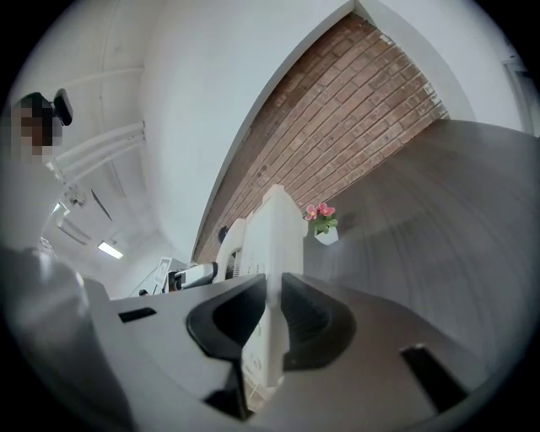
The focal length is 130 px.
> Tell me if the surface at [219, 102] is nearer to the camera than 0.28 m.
no
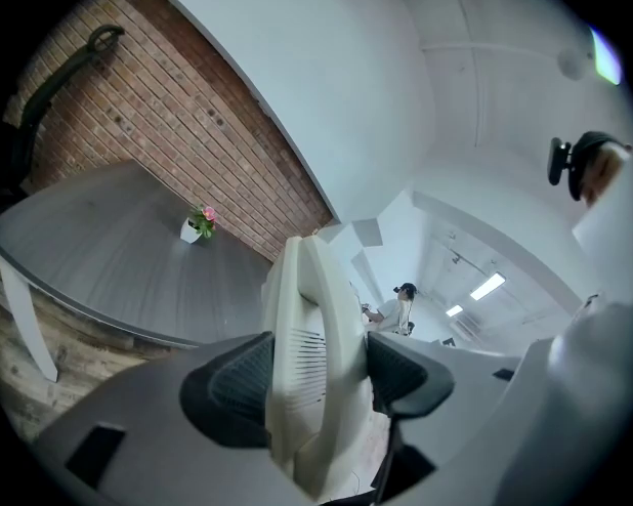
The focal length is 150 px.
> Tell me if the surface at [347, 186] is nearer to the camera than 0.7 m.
no
